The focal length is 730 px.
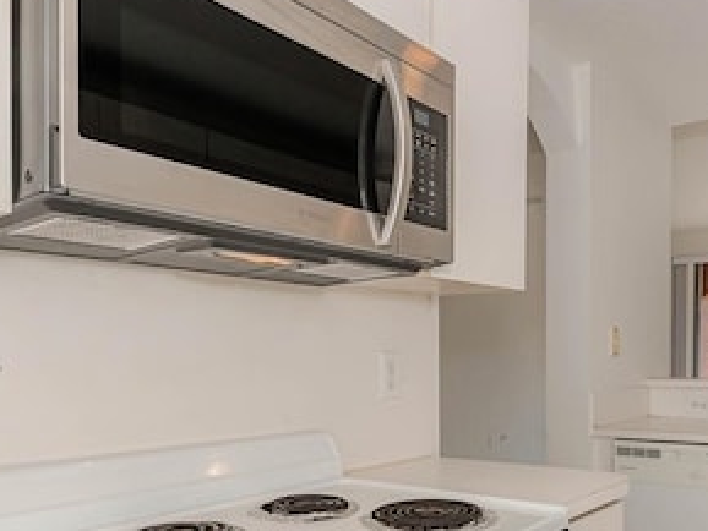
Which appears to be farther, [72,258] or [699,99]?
[699,99]

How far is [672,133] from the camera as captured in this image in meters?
3.48

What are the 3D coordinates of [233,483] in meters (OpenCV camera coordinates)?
(-0.24, 0.44, 1.48)

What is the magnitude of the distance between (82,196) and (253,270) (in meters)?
0.57

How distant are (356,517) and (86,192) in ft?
2.37

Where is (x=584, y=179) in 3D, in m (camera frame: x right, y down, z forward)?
(0.88, -0.32, 2.73)

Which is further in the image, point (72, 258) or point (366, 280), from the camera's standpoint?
point (366, 280)

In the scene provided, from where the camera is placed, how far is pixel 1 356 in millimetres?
1255

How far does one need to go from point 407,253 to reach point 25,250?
63cm

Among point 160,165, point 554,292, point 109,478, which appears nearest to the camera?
point 160,165

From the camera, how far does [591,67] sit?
2.75 m

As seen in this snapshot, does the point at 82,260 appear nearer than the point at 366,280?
Yes

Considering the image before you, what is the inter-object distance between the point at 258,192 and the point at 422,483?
79 cm

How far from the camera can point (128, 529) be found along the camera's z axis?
1.27 meters

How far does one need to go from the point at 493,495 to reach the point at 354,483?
1.12 feet

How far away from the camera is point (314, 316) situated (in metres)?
1.75

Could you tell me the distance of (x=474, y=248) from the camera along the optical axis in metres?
1.67

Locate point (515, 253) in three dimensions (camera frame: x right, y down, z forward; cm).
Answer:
(41, -3, 182)

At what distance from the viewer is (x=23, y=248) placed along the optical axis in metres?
1.26

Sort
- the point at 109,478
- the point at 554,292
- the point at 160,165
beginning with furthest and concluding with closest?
the point at 554,292
the point at 109,478
the point at 160,165

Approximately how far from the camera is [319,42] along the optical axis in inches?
50.8

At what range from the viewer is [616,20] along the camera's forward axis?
2.44 m

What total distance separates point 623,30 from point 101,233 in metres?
2.00
